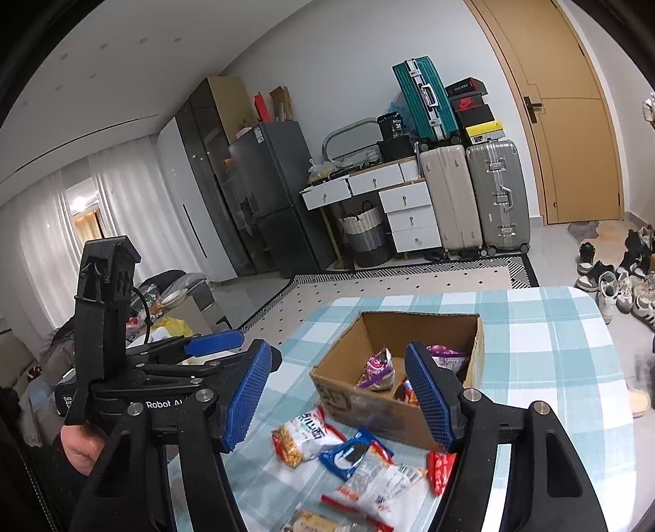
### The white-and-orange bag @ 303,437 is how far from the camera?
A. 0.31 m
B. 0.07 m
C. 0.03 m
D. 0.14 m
A

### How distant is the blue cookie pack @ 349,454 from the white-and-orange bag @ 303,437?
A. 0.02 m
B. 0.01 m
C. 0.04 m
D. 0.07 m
D

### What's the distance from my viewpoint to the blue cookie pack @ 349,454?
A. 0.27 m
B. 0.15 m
A

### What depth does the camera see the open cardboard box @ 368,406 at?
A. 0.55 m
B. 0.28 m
B

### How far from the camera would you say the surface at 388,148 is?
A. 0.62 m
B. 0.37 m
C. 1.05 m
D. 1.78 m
D

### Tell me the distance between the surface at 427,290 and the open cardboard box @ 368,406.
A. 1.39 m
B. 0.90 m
A

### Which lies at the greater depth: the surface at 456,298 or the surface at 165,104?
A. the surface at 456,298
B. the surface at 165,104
B

